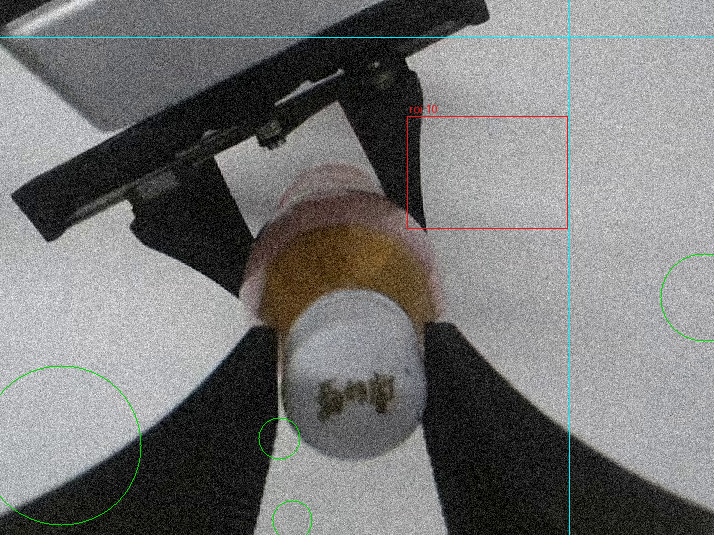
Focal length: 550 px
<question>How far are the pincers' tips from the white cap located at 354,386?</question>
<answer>About 0.017 metres</answer>
